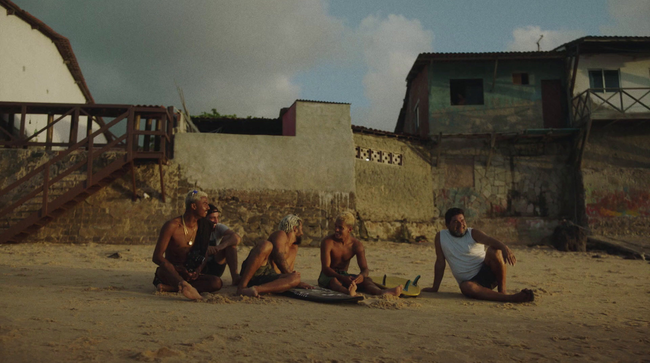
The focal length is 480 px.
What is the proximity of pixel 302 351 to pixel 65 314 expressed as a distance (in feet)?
6.74

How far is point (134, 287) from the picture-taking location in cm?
596

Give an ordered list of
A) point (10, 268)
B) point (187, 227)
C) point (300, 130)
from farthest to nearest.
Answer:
point (300, 130) → point (10, 268) → point (187, 227)

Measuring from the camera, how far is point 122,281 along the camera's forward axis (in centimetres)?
655

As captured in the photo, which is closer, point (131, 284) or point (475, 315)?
point (475, 315)

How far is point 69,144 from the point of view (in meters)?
12.6

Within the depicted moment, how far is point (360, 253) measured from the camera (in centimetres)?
606

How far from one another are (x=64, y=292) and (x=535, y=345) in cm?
468

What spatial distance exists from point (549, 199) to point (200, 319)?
50.8 feet

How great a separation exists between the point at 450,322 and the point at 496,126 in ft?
46.7

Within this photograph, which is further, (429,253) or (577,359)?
(429,253)

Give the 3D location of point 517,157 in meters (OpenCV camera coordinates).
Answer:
(6.72, -0.84, 16.91)

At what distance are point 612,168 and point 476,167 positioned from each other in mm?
4487

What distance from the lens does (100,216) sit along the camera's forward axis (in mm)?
12352

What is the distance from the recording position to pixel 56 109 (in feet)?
42.1

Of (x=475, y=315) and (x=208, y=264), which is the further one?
(x=208, y=264)

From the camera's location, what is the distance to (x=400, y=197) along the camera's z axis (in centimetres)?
1596

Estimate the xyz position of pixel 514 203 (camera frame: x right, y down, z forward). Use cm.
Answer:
(649, 75, 1661)

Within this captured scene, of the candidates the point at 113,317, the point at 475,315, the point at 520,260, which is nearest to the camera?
the point at 113,317

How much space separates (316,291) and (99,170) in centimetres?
867

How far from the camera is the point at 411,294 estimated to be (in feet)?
18.6

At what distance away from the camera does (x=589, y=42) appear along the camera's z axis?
1623 cm

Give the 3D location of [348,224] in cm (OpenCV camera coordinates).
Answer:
(29, 53, 601)
